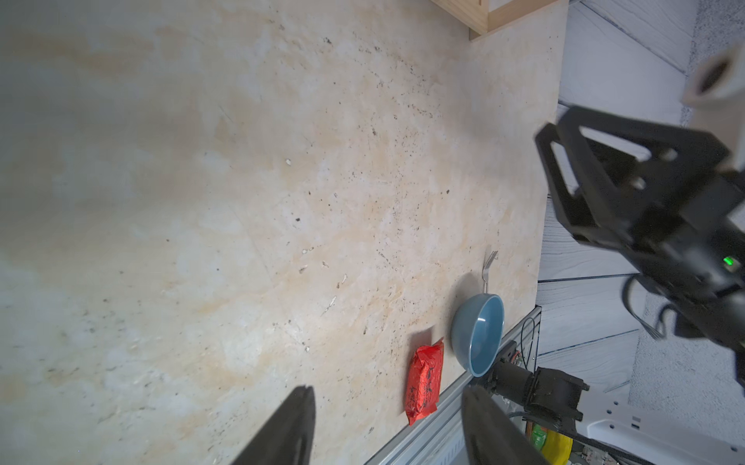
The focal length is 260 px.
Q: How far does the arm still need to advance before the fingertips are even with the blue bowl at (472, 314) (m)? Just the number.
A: 0.224
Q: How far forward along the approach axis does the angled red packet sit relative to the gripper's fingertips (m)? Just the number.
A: 0.152
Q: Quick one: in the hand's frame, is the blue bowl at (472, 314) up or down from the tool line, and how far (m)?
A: down by 0.156
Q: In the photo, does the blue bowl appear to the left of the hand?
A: No.
